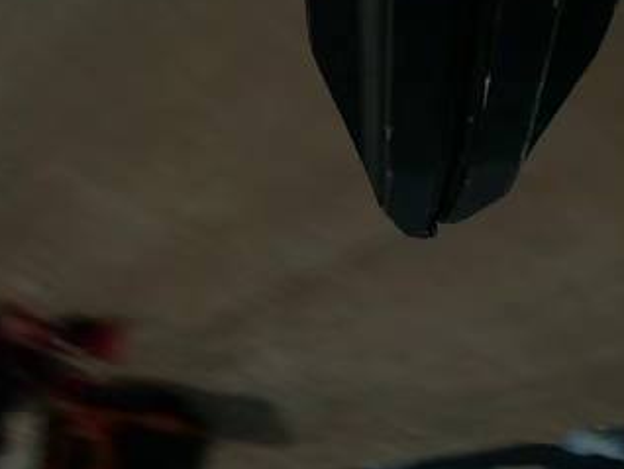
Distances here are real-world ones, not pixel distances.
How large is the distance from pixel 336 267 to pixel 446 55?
196 millimetres

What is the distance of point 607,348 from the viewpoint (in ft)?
0.88

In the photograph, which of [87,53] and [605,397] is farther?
[605,397]

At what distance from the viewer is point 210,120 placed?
0.726ft

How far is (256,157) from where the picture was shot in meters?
0.23

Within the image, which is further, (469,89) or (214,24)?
(214,24)

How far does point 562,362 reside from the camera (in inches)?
11.11

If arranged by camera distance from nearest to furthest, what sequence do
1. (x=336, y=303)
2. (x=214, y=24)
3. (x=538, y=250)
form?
(x=214, y=24) → (x=538, y=250) → (x=336, y=303)

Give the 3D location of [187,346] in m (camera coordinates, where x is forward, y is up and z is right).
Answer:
(0.337, -0.049, -0.054)

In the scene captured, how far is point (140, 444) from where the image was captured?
14.44 inches

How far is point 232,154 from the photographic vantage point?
0.23m

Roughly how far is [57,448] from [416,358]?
0.618ft

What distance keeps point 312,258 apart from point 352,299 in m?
0.03

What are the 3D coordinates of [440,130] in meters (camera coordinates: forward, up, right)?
(0.077, 0.010, 0.013)

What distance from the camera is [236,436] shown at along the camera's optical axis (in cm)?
40.9

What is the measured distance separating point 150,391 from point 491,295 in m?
0.20

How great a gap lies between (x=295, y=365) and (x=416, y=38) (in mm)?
273

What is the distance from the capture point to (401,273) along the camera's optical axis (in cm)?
25.9

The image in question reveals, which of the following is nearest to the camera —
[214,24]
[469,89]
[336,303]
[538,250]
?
[469,89]

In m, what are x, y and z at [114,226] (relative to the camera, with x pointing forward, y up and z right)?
(0.275, 0.002, -0.068)

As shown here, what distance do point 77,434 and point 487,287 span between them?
0.22 meters

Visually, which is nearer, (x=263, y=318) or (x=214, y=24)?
(x=214, y=24)

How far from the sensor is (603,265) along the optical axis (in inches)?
9.23
